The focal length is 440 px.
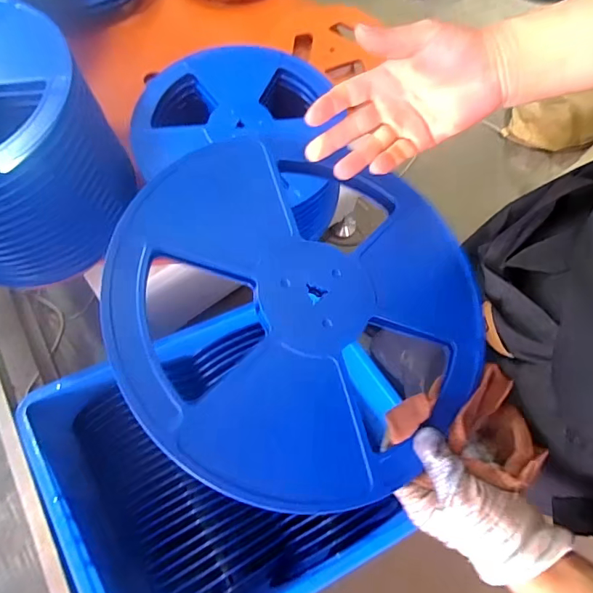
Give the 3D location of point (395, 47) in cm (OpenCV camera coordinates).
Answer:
(7.3, -18.4, 32.2)

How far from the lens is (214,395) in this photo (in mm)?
316

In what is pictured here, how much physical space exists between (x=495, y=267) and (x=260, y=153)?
247 mm

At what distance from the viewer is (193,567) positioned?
2.331 feet

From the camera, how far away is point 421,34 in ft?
1.053

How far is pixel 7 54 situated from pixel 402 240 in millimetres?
568

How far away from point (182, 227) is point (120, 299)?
3.05 inches

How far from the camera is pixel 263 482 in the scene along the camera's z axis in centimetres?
30.4

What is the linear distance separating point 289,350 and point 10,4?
639 mm

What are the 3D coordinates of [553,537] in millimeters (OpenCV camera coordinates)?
(185, 174, 314)

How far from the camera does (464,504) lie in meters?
0.316

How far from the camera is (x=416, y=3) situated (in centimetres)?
183.2

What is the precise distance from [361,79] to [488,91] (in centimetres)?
10.2

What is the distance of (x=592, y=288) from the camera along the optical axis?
236mm

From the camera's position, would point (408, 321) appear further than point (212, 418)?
Yes

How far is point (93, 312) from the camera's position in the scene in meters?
1.283

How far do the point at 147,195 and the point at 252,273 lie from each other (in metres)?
0.106

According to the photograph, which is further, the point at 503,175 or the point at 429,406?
the point at 503,175

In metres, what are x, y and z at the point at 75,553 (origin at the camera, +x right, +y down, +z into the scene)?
(-0.335, 0.388, 0.660)

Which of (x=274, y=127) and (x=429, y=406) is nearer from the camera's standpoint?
(x=429, y=406)

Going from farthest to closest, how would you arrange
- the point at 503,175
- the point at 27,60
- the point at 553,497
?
the point at 503,175
the point at 27,60
the point at 553,497

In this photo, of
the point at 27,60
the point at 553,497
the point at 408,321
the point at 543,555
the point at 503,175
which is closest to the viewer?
the point at 543,555

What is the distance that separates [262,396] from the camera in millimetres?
331
